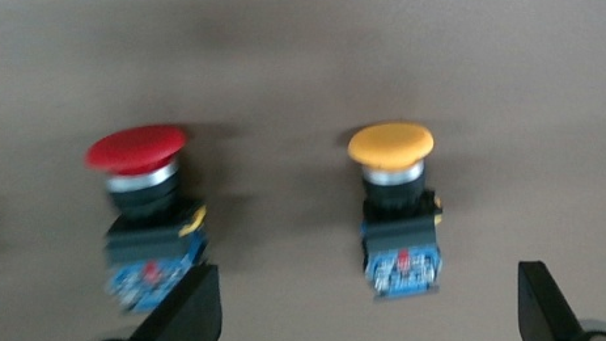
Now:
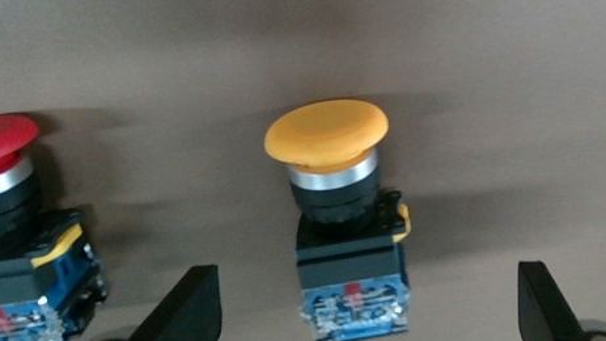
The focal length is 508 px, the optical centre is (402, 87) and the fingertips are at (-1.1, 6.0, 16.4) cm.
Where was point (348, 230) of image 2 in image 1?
[403, 213]
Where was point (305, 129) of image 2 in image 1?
[375, 141]
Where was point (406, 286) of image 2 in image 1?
[439, 256]
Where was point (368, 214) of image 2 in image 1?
[416, 203]
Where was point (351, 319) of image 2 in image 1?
[400, 281]
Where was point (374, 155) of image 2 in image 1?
[423, 162]
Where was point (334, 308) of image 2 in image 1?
[389, 271]
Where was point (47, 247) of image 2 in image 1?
[188, 222]
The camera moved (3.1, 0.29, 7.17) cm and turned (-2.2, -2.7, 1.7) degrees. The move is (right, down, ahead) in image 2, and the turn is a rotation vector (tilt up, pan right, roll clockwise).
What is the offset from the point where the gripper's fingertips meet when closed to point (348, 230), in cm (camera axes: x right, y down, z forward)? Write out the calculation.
Same point in image 1: (403, 213)
Lens distortion: small
With the camera's turn undone = (403, 213) rotated by (2.2, 2.7, -1.7) degrees = (430, 192)
Disparity in x = 430 - 348 = 82 px
Pixels from centre = 430 - 402 = 28 px
Depth = (focal length * move right - pixels from centre * move ahead) / disparity = (508 * 3.1 - 28 * 7.17) / 82 = (1574.8 - 200.76) / 82 = 1374.04 / 82 = 16.8 cm
Right of the camera = (x - centre x) * depth / focal length = (348 - 402) * 16.8 / 508 = -1.8 cm
Down from the camera = (y - centre y) * depth / focal length = (230 - 87) * 16.8 / 508 = 4.7 cm
From the fingertips = (right, down, depth) - fingertips = (-1.8, 4.7, 16.8) - (-1.1, 6.0, 16.4) = (-0.7, -1.3, 0.4) cm
Would closing now pinch that exact spot? maybe
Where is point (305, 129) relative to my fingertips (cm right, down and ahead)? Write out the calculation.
Same point in image 1: (375, 141)
Lens distortion: small
With the camera's turn undone = (375, 141) rotated by (2.2, 2.7, -1.7) degrees = (400, 122)
Disparity in x = 400 - 305 = 95 px
Pixels from centre = 400 - 402 = -2 px
Depth = (focal length * move right - pixels from centre * move ahead) / disparity = (508 * 3.1 - (-2) * 7.17) / 95 = (1574.8 - (-14.34)) / 95 = 1589.14 / 95 = 16.7 cm
Right of the camera = (x - centre x) * depth / focal length = (305 - 402) * 16.7 / 508 = -3.2 cm
Down from the camera = (y - centre y) * depth / focal length = (129 - 87) * 16.7 / 508 = 1.4 cm
From the fingertips = (right, down, depth) - fingertips = (-3.2, 1.4, 16.7) - (-1.1, 6.0, 16.4) = (-2.1, -4.6, 0.3) cm
Would closing now pinch that exact spot? no
